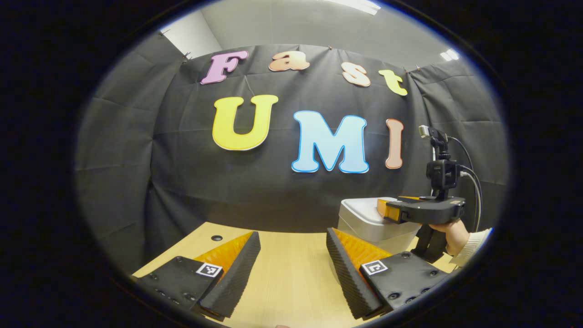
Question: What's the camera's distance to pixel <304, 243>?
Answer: 0.661 m

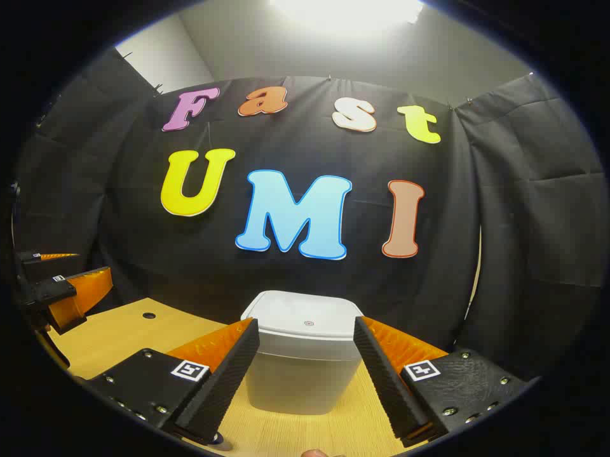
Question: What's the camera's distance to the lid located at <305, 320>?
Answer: 0.266 m

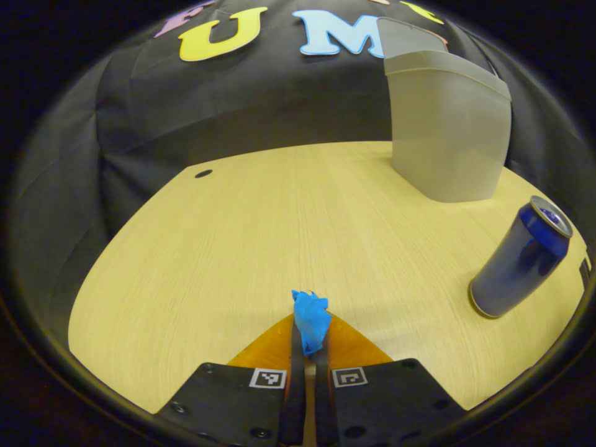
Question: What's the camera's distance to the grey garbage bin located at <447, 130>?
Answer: 0.207 m

